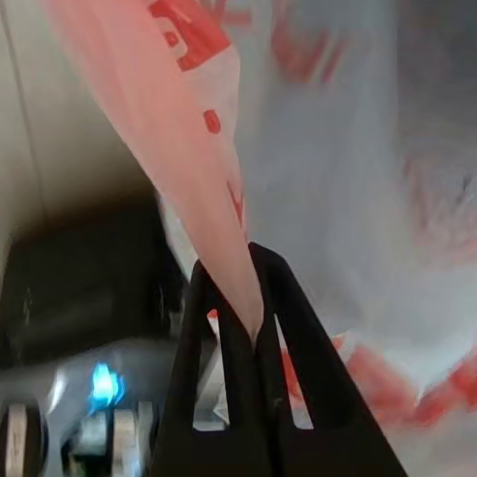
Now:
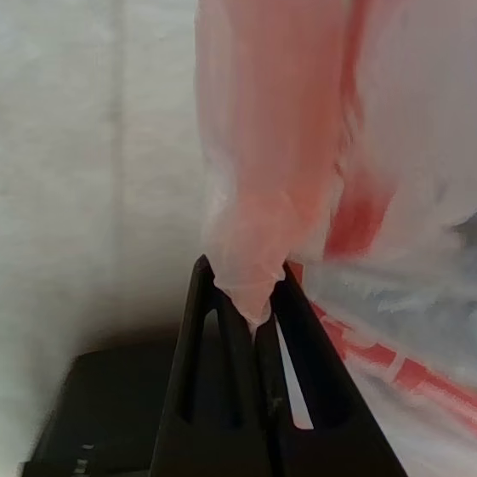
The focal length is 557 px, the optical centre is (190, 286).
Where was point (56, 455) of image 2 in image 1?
[6, 312]
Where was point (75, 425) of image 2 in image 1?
[18, 289]
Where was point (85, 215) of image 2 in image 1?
out of view
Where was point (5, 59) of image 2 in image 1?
out of view
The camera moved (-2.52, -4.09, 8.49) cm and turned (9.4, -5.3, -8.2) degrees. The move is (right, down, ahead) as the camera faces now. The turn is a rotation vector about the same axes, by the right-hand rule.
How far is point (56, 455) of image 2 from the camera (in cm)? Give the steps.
In image 1: (6, 312)
Lens distortion: small
Without the rotation = (6, 312) rotated by (-9.4, 5.3, 8.2) degrees = (51, 380)
Disparity in y = 380 - 455 = -75 px
Pixels from centre = 380 - 286 = 94 px
Depth = (focal length * move down - pixels from centre * move ahead) / disparity = (557 * (-4.09) - 94 * 8.49) / (-75) = (-2278.13 - 798.06) / (-75) = -3076.19 / (-75) = 41.0 cm
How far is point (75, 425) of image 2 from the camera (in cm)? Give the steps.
In image 1: (18, 289)
Lens distortion: small
Without the rotation = (18, 289) rotated by (-9.4, 5.3, 8.2) degrees = (66, 359)
Disparity in y = 359 - 425 = -66 px
Pixels from centre = 359 - 286 = 73 px
Depth = (focal length * move down - pixels from centre * move ahead) / disparity = (557 * (-4.09) - 73 * 8.49) / (-66) = (-2278.13 - 619.77) / (-66) = -2897.9 / (-66) = 43.9 cm
